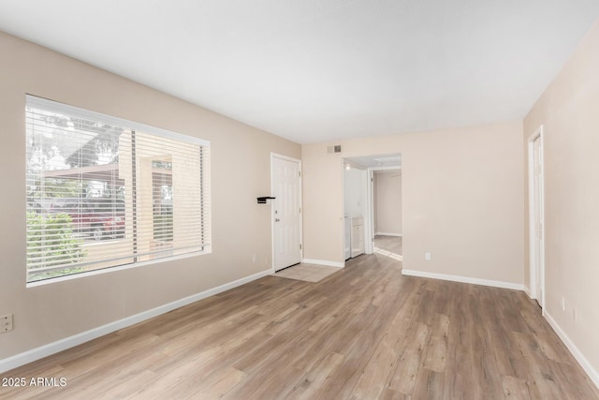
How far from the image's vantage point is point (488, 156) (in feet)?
14.0

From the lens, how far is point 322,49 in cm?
227

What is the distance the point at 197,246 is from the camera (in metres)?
3.71

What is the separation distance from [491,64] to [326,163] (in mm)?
3422

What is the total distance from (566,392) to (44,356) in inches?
155

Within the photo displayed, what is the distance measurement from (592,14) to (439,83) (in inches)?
45.9

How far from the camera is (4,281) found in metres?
2.08

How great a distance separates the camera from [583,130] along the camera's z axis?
210 centimetres

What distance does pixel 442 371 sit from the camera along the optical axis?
211 cm

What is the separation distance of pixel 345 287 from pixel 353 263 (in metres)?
1.63

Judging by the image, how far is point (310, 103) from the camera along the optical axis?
11.4ft

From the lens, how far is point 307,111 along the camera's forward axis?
380 centimetres

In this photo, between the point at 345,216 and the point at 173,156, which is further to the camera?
the point at 345,216

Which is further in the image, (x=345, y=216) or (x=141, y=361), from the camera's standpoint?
(x=345, y=216)

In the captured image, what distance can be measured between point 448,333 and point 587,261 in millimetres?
1279

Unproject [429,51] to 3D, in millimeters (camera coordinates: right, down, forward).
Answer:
(1071, -1229, 2262)

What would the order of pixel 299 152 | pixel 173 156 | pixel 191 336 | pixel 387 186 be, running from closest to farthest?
1. pixel 191 336
2. pixel 173 156
3. pixel 299 152
4. pixel 387 186

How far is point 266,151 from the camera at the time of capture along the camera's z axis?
4.88 meters

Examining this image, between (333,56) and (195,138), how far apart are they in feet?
6.96

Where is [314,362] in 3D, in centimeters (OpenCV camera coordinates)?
(13, 132, 224)

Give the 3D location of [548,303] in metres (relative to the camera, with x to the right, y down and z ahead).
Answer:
(2.66, 1.11, 2.92)

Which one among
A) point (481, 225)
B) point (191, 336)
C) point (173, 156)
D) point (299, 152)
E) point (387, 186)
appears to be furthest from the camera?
point (387, 186)

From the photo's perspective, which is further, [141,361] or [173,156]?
[173,156]
